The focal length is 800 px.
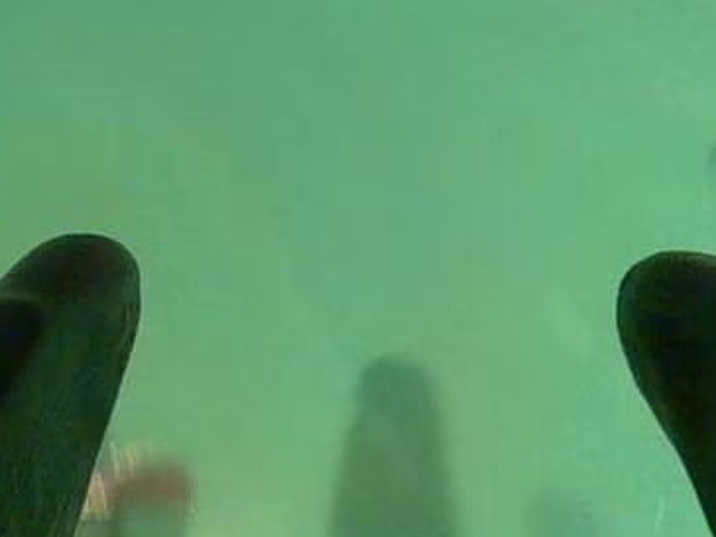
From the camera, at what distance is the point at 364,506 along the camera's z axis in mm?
155

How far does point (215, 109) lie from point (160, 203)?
33mm

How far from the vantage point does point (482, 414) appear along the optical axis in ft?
0.555

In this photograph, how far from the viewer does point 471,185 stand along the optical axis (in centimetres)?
20.2

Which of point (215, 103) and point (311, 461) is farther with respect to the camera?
point (215, 103)

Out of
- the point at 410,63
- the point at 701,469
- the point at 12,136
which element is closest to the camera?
the point at 701,469

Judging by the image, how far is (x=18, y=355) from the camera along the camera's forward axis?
0.070 m

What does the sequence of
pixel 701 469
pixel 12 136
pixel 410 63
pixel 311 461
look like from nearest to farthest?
pixel 701 469 < pixel 311 461 < pixel 12 136 < pixel 410 63

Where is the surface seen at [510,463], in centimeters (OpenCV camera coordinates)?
(3.0, 3.9, 16.5)

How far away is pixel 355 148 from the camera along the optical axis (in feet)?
0.661

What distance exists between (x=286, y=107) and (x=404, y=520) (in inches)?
4.16

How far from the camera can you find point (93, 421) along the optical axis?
0.090 m

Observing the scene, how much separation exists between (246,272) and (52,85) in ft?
0.238

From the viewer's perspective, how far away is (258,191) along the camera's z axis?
0.189m

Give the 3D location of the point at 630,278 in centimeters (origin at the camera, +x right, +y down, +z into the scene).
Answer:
(3.5, 0.1, 10.4)

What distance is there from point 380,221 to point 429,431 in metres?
0.052

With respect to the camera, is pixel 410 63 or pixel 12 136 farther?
pixel 410 63

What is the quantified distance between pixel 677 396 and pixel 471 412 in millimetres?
79

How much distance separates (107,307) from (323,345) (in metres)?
0.083

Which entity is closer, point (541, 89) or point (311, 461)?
point (311, 461)

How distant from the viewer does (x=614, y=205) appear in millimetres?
208

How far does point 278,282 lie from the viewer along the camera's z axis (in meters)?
0.176

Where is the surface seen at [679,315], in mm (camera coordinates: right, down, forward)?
(36, 5, 92)
